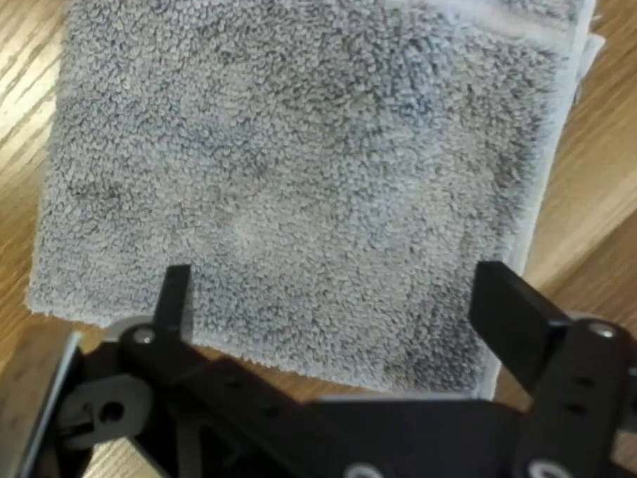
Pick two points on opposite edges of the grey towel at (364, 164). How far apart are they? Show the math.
Physical size ≈ 18.5 cm
Opposite edges: (55, 121), (542, 189)
Size in pixels = √((542 - 55)² + (189 - 121)²) = 492 px
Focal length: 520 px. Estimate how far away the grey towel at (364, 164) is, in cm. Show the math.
Distance from the camera = focal length · physical size / size in pixels = 520 · 18.5 / 492 = 19.6 cm
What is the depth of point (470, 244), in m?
0.20
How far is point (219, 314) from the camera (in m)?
0.20
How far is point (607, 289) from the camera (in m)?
0.21
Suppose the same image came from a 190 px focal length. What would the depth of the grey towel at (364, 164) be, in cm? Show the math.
Distance from the camera = focal length · physical size / size in pixels = 190 · 18.5 / 492 = 7.1 cm
